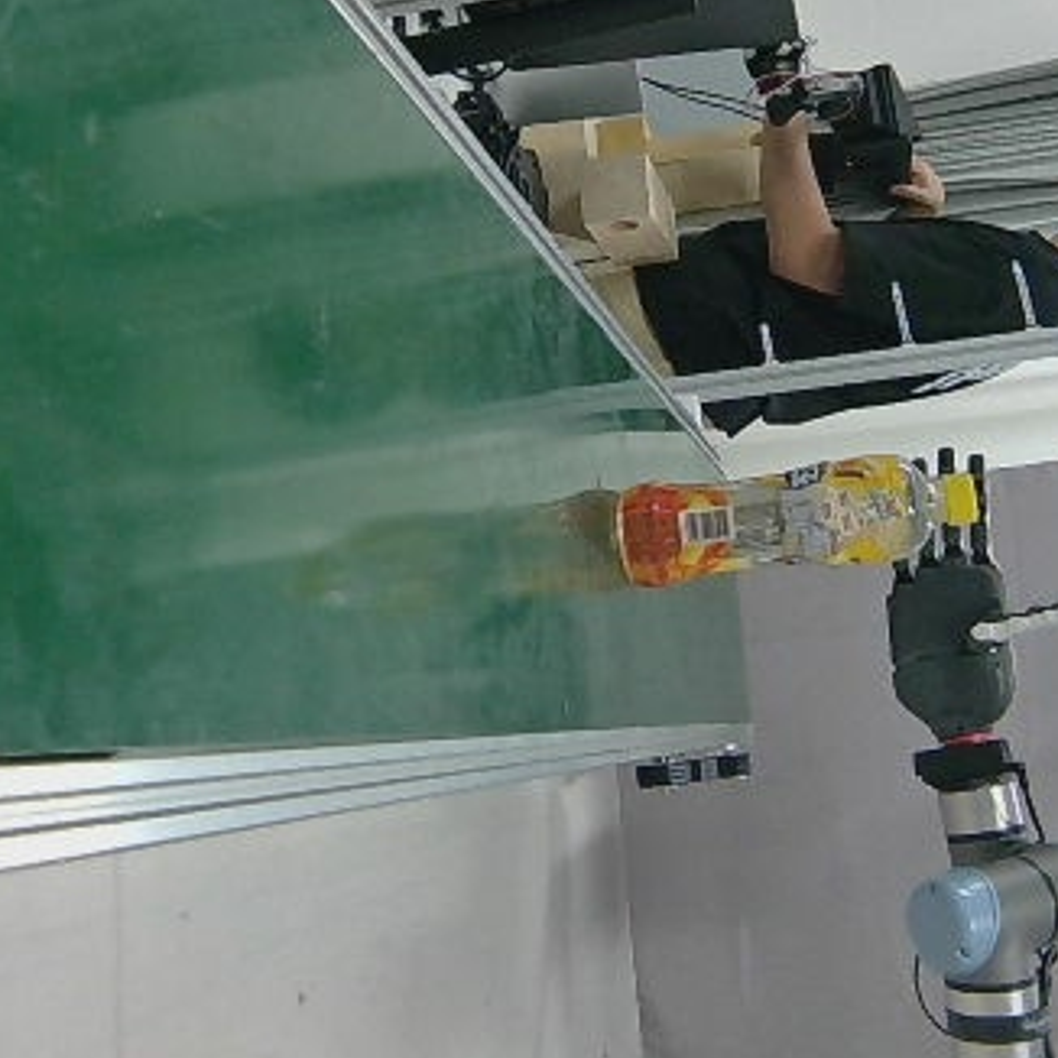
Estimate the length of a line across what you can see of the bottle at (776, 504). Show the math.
True span ≈ 5.7 cm
Edges: (773, 475), (782, 559)
Span in the image = √((782 − 773)² + (559 − 475)²) = 84 px
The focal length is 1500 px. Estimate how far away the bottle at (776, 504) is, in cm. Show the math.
Depth = focal length × true span ÷ span in the image = 1500 × 5.7 ÷ 84 = 101.8 cm
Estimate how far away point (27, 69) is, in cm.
30.6
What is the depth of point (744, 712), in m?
1.45
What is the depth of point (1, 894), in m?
0.60
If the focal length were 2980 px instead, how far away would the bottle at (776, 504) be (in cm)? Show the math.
Depth = focal length × true span ÷ span in the image = 2980 × 5.7 ÷ 84 = 202.2 cm
